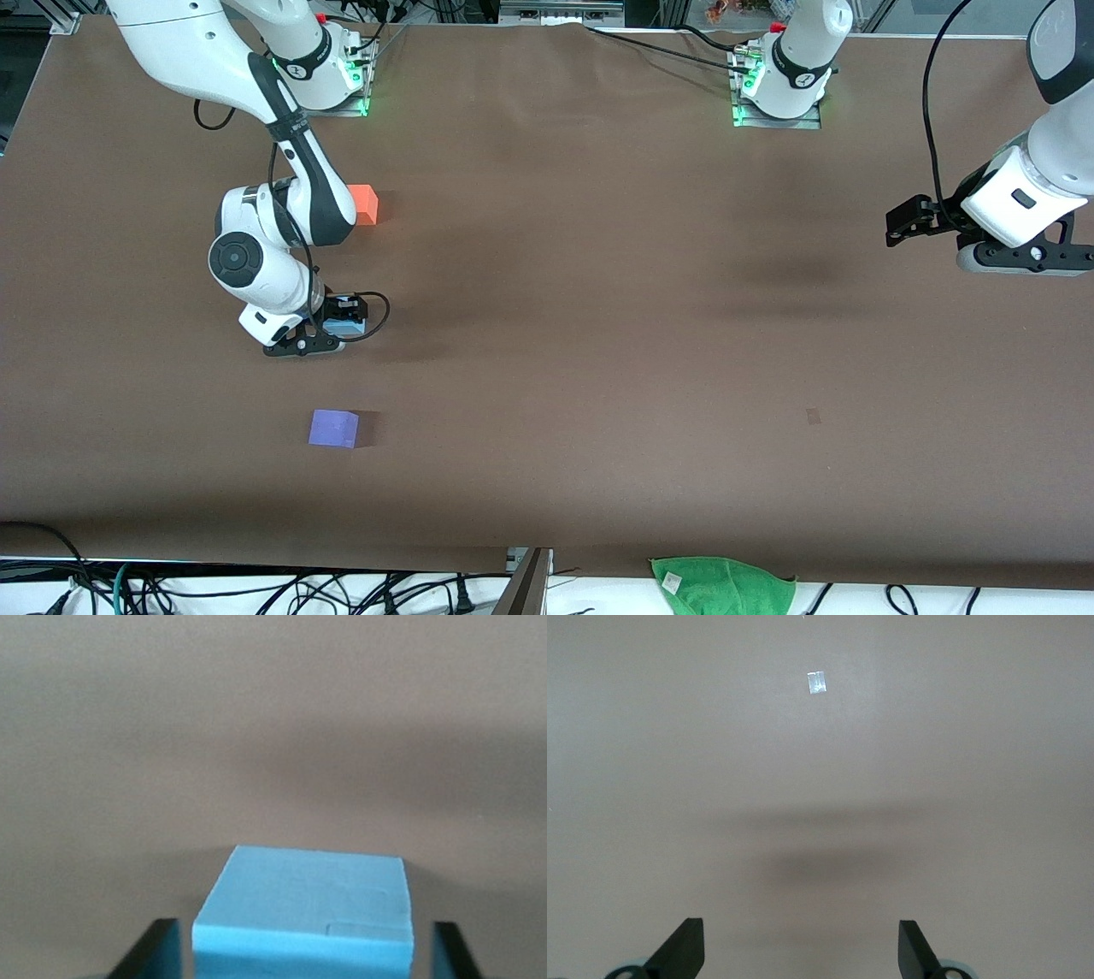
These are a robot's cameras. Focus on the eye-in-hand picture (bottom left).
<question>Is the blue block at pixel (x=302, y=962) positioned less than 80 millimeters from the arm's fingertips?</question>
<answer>yes</answer>
